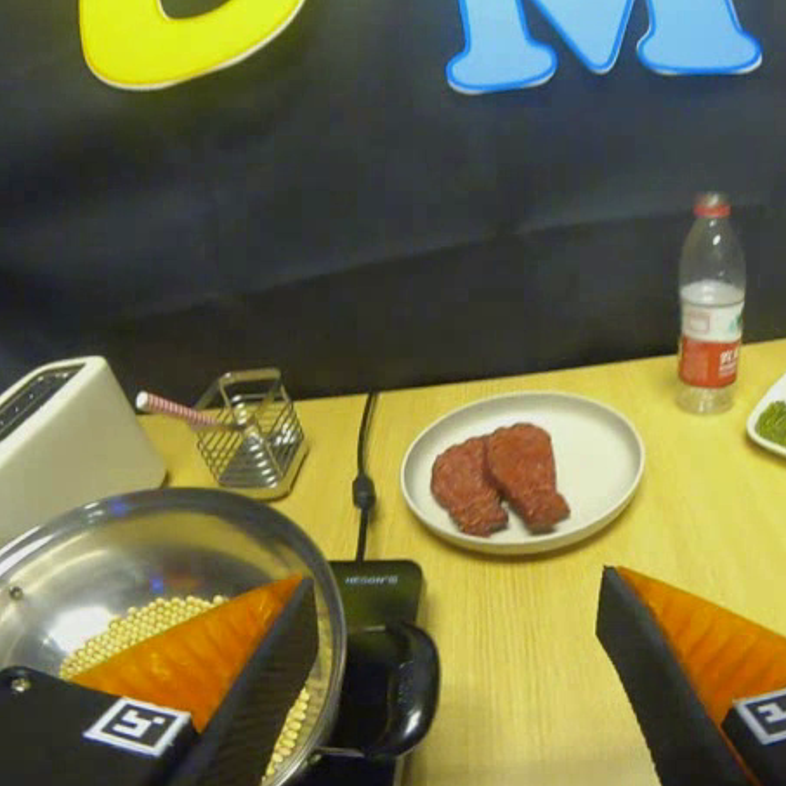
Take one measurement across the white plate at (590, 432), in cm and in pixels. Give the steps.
True size ≈ 20.2 cm
Edge pixels: (401, 473), (641, 473)
Apparent size = 641 - 401 = 240 px
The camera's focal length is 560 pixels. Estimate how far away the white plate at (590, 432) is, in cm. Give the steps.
Depth = focal length × true size / apparent size = 560 × 20.2 / 240 = 47.1 cm
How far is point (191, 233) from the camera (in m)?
0.581
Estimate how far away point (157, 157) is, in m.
0.532
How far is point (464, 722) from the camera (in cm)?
26.1
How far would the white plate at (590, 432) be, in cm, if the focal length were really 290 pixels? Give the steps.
Depth = focal length × true size / apparent size = 290 × 20.2 / 240 = 24.4 cm
